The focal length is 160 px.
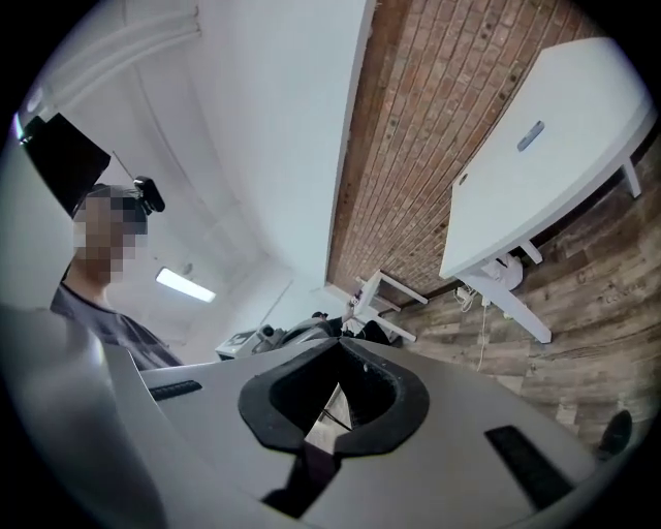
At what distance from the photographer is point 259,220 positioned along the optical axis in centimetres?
230.8

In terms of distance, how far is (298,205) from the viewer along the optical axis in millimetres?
1464

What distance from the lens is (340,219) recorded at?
1.534m

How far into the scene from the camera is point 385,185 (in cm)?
97.9

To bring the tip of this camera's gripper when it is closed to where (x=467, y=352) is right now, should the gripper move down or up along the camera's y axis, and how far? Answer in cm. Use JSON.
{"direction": "down", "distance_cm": 57.6}

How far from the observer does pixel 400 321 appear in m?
2.215

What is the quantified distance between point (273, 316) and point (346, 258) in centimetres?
217.0

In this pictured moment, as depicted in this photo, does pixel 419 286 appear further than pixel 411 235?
Yes

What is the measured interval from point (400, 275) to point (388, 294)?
68.1cm

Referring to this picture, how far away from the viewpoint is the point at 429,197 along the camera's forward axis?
2.853 ft

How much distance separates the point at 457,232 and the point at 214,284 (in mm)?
3787

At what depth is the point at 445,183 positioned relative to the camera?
2.421 feet

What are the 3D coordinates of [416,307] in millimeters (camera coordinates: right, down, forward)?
(1117, 604, 1974)

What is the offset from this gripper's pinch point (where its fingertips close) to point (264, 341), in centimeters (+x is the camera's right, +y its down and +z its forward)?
(-10.6, 7.2, 11.7)

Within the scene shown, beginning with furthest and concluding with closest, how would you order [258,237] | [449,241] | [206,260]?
1. [258,237]
2. [206,260]
3. [449,241]

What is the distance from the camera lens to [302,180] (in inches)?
45.91

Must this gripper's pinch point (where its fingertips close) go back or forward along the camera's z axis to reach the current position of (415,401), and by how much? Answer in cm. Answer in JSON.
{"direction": "back", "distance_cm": 6.1}

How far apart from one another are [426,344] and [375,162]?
1656 millimetres

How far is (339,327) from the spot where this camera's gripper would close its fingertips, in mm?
1722

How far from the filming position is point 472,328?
2.935 feet

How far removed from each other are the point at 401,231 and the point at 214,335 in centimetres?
403.1

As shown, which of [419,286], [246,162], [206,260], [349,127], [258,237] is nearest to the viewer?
[349,127]

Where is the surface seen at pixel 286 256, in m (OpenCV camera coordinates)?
(-0.972, -0.135, 3.024)

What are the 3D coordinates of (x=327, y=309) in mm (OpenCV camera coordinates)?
(-163, 986, 3276)

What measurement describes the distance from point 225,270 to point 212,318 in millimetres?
1239

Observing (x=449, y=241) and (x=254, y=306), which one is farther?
(x=254, y=306)

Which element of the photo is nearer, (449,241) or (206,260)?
(449,241)
